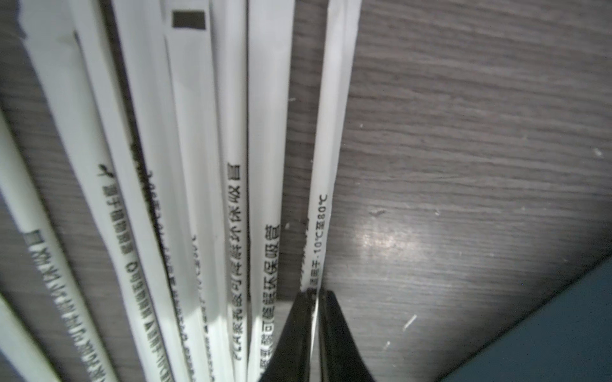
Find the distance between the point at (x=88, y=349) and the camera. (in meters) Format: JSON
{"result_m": 0.097}
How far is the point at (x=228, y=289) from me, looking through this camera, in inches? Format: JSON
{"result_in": 3.6}
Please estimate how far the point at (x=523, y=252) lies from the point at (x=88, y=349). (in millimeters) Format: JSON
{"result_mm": 203}
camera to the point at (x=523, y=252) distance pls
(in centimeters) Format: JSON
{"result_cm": 9.9}
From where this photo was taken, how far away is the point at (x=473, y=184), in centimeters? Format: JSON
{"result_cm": 8.7}
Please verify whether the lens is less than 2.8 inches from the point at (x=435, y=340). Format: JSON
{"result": false}
